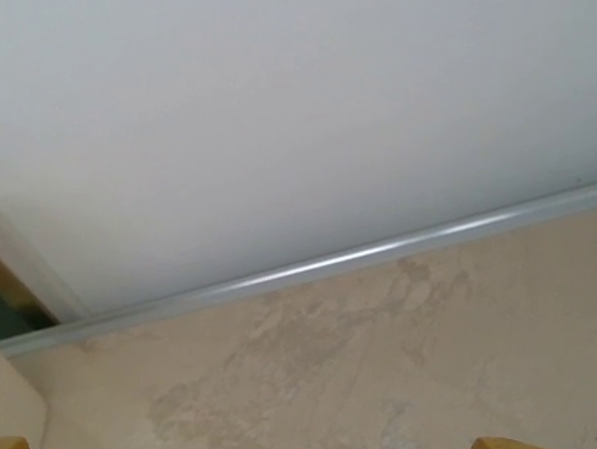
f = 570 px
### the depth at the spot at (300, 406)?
57.6 cm.

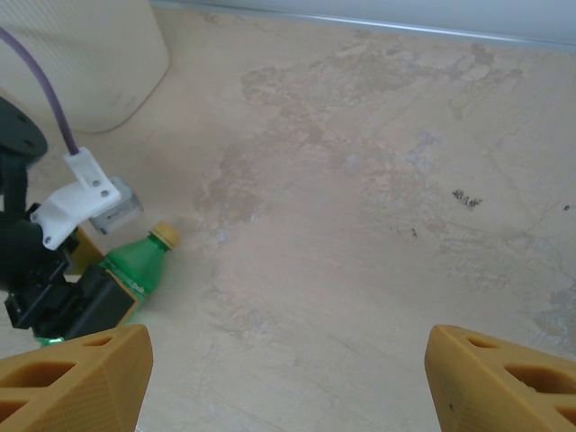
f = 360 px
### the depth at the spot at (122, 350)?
8.0 cm.

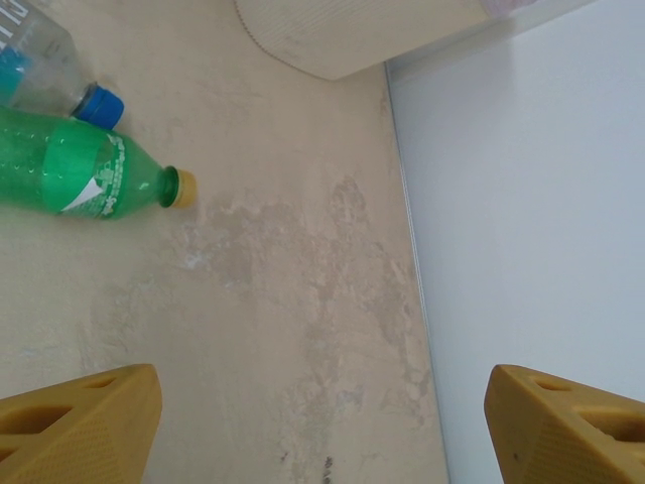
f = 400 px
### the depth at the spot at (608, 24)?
54.9 cm.

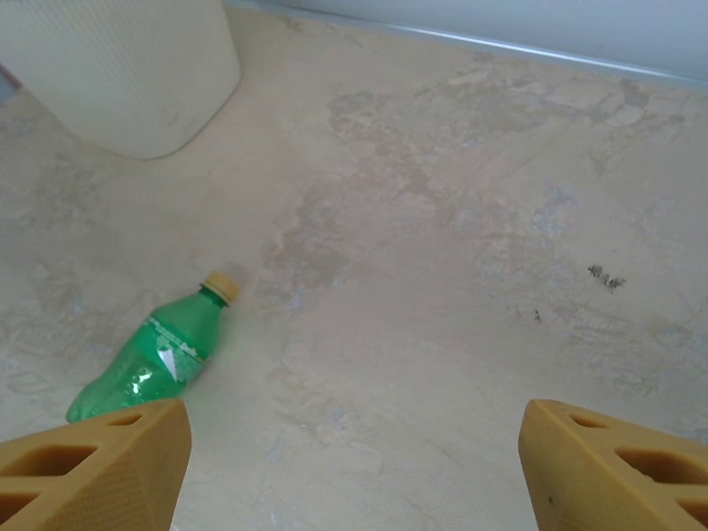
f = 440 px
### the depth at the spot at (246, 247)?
44.6 cm.

